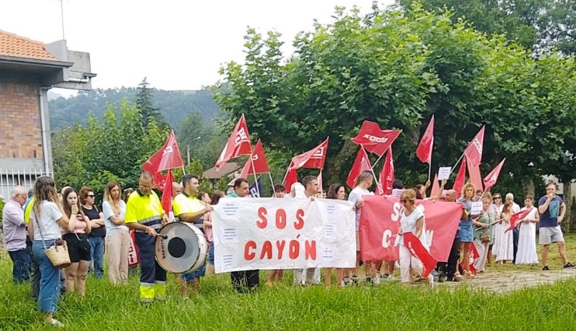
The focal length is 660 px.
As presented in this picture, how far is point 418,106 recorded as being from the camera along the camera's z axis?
17.6m

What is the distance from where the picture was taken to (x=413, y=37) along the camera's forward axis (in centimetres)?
1853

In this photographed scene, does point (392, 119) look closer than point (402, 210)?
No

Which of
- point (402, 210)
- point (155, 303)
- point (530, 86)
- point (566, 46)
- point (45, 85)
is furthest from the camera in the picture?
point (566, 46)

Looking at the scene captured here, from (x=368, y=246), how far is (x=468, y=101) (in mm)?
10283

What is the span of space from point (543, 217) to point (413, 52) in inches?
278

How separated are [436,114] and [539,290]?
12528 millimetres

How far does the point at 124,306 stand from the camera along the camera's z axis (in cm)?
848

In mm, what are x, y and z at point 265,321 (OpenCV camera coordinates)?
(-229, 1608, 6824)

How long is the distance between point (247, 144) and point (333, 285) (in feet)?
11.0

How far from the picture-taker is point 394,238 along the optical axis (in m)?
11.2

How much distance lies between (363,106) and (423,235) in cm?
747

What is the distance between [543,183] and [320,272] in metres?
24.4

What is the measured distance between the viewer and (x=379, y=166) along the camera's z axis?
19.2 meters

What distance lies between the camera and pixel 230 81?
18.7 meters

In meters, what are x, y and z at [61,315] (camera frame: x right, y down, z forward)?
(-2.84, 1.88, 8.31)

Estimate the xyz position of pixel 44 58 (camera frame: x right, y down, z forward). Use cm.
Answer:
(-672, -294, 1827)

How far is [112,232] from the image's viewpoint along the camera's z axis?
10797 mm

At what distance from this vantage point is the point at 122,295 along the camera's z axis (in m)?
9.10

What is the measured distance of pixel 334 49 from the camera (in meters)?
17.6

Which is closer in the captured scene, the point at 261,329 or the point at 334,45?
the point at 261,329

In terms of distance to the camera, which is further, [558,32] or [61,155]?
[61,155]

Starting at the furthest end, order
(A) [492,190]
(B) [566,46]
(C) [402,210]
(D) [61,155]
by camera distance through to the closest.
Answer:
(D) [61,155] → (B) [566,46] → (A) [492,190] → (C) [402,210]
